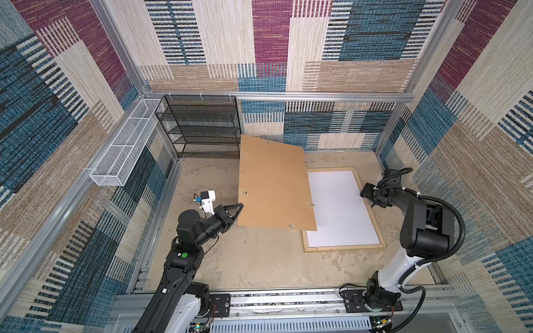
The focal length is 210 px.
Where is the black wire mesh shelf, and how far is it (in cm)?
(189, 119), 108.3 cm
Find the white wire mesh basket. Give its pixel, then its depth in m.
(115, 166), 0.720 m
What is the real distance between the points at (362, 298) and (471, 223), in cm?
44.0
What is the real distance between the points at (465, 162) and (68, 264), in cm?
126.8
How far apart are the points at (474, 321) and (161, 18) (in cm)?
149.6
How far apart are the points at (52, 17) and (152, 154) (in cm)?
57.4
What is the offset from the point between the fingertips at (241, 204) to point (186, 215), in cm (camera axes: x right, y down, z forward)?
-13.2, 0.4, -15.8
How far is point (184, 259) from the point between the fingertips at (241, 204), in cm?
25.0
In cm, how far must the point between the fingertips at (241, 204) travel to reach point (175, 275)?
29.2
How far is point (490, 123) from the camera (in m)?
0.627
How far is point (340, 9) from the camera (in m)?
0.732
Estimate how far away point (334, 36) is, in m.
0.798
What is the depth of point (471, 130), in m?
0.684
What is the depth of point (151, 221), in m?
1.012
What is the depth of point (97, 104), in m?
0.707
